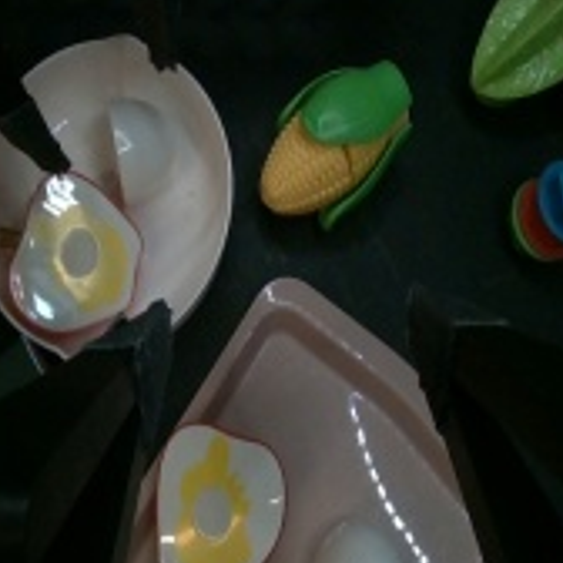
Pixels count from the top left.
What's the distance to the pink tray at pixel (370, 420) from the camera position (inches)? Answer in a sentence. The camera sees the pink tray at pixel (370, 420) at a depth of 11.4 inches.
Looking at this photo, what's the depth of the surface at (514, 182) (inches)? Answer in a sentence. In camera coordinates, the surface at (514, 182) has a depth of 12.8 inches.
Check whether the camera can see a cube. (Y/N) N.
